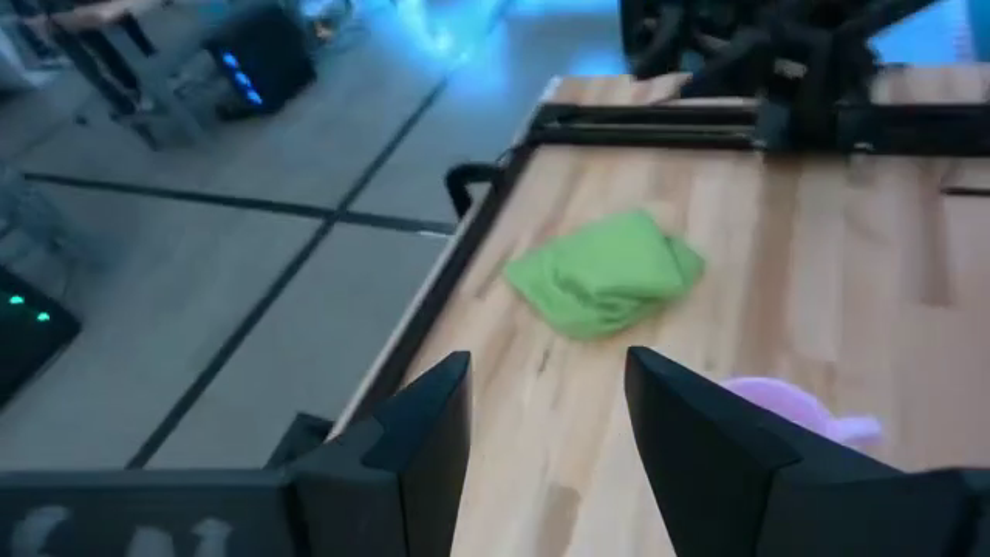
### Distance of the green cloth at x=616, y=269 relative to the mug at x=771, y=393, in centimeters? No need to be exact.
Just about 19 cm.

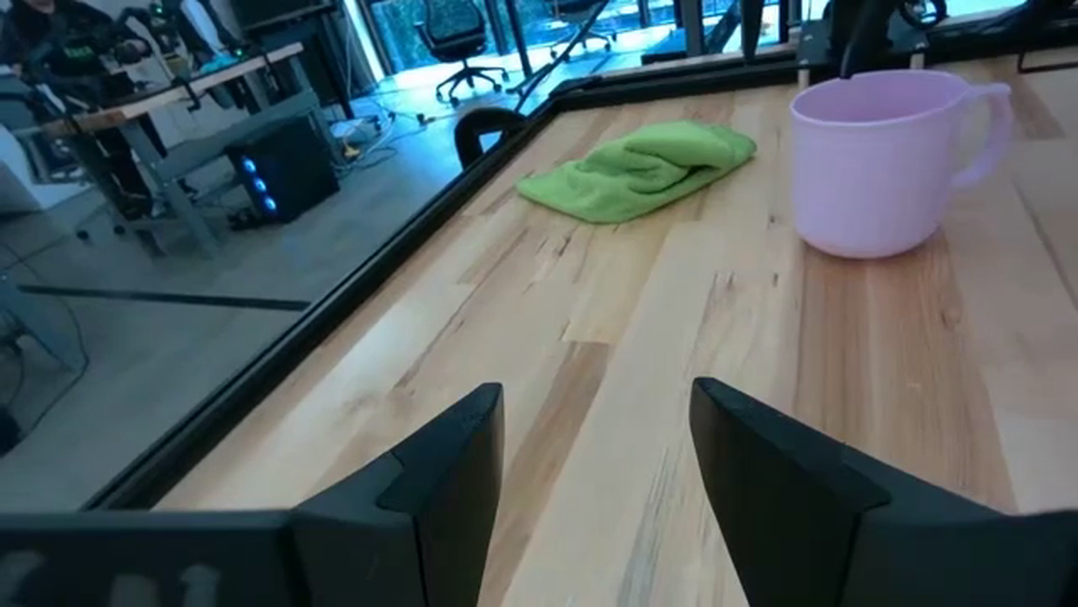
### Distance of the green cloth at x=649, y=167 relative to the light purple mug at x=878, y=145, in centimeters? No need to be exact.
Just about 18 cm.

